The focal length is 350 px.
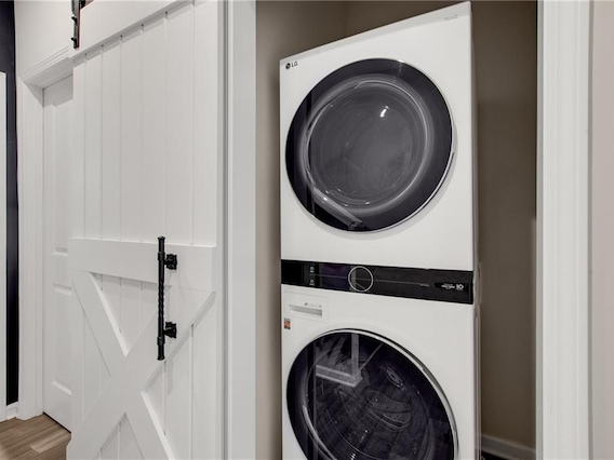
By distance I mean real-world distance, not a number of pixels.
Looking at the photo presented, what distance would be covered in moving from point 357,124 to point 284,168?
0.30 metres

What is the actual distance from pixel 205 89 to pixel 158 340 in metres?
0.88

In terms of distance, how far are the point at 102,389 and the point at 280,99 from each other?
144 centimetres

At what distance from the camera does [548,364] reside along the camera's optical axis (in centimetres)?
77

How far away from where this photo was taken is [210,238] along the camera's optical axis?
1142 millimetres

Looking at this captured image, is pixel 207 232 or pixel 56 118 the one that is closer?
pixel 207 232

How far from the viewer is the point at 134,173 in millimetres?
1376

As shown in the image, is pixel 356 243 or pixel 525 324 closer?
pixel 356 243

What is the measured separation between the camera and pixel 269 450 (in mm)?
1320

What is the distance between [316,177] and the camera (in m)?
1.20

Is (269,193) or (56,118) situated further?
(56,118)

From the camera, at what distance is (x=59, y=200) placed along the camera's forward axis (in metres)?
2.01

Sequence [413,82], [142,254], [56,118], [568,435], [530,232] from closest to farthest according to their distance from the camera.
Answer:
[568,435]
[413,82]
[142,254]
[530,232]
[56,118]

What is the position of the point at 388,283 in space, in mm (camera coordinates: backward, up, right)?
(-1087, -166, 252)

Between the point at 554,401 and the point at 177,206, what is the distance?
3.91 feet

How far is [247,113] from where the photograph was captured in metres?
1.19

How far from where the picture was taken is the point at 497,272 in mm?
1710

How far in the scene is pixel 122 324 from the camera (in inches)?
55.9

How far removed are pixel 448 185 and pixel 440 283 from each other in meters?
0.28

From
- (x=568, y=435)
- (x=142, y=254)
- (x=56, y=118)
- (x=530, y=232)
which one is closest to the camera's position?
(x=568, y=435)

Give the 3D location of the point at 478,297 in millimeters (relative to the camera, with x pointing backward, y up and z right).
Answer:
(-1193, -228, 576)

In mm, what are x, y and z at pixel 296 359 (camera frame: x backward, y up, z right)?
(-1240, -462, -38)

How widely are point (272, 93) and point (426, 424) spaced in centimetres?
126
